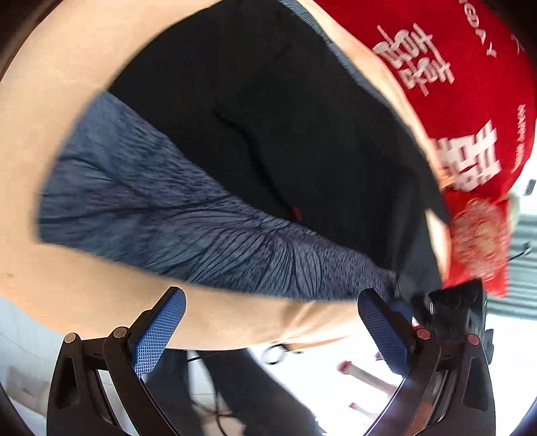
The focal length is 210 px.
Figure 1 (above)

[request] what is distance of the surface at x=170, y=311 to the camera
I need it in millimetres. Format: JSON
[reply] {"value_mm": 87}
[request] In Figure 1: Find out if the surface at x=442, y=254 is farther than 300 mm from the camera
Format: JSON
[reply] {"value": true}
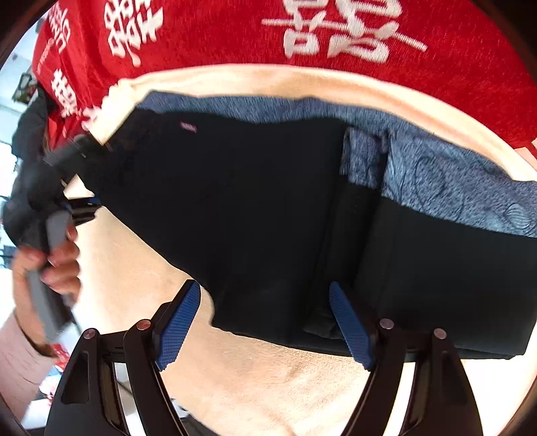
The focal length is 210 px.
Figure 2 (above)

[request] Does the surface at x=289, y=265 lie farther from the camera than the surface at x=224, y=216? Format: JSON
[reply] {"value": false}
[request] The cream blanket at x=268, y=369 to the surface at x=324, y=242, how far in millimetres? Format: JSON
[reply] {"value_mm": 120}
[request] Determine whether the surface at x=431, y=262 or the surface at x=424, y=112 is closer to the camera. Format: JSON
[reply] {"value": "surface at x=431, y=262"}
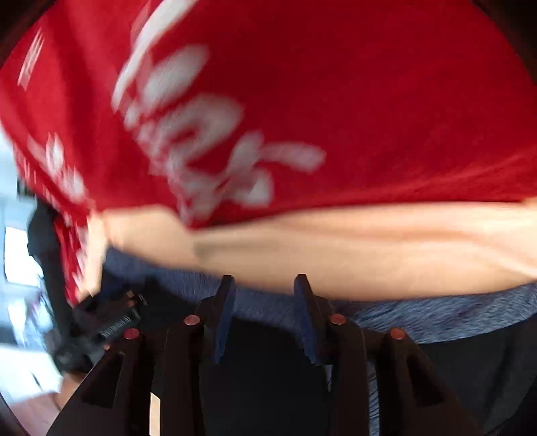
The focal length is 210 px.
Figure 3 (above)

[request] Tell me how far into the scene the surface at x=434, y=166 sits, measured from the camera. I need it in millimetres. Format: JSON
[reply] {"value_mm": 81}
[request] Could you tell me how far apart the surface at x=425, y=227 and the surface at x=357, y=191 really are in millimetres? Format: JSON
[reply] {"value_mm": 47}
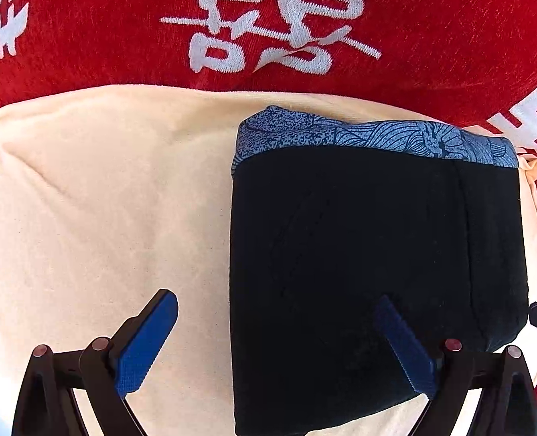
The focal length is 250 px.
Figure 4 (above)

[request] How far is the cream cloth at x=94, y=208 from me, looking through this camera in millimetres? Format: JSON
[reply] {"value_mm": 182}
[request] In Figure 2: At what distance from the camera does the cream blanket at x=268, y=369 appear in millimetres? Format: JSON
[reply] {"value_mm": 148}
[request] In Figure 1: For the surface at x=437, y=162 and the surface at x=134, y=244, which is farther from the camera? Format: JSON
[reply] {"value": "surface at x=437, y=162"}
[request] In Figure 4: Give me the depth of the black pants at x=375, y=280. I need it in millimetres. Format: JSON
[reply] {"value_mm": 126}
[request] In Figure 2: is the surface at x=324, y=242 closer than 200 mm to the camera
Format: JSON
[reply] {"value": true}
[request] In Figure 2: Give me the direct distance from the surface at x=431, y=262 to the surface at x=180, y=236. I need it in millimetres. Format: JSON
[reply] {"value_mm": 196}
